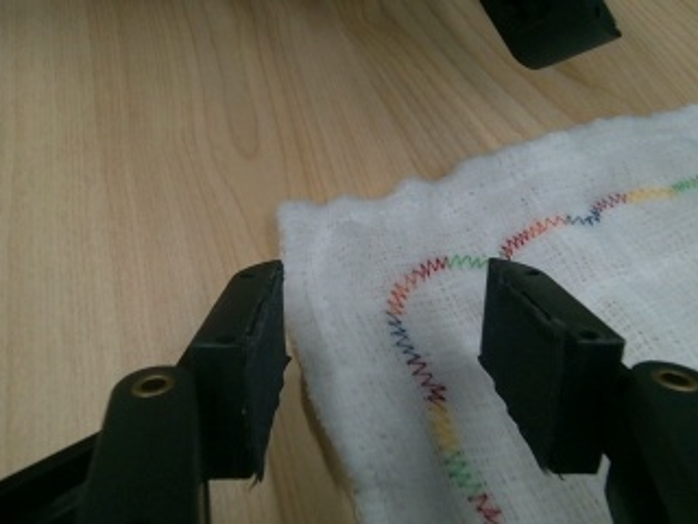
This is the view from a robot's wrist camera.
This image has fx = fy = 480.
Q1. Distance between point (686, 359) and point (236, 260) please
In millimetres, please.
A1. Roughly 107mm.

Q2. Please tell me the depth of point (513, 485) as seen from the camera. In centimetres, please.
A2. Roughly 8.5cm.

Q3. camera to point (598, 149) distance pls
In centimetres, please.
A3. Roughly 14.6cm.

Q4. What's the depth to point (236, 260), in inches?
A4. Roughly 5.0in.

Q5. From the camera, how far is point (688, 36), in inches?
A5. Roughly 7.5in.

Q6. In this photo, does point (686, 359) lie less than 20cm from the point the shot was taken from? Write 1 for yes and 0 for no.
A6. 1

